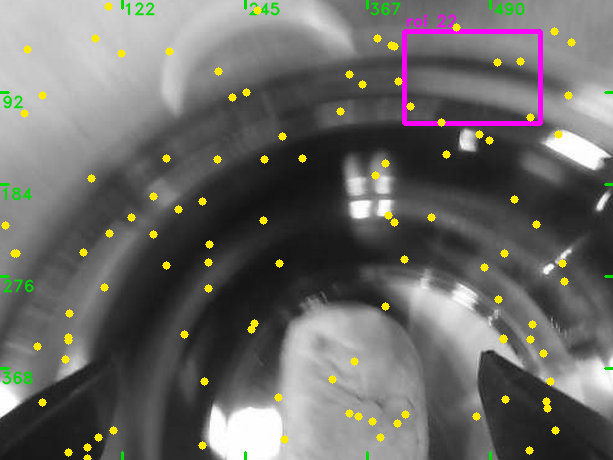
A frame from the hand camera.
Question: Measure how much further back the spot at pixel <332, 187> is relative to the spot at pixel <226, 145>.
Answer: 0.028 meters

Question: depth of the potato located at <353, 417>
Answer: 0.171 meters

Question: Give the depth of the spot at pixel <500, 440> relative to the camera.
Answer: 0.114 meters

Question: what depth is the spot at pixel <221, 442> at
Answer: 0.237 meters

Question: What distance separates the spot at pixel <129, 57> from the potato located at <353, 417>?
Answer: 0.261 meters

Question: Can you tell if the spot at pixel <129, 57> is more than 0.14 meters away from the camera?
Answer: yes

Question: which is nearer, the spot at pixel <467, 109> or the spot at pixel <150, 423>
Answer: the spot at pixel <467, 109>

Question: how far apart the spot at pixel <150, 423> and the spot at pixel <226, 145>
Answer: 0.112 meters

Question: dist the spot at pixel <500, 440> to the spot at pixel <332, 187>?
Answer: 0.118 meters

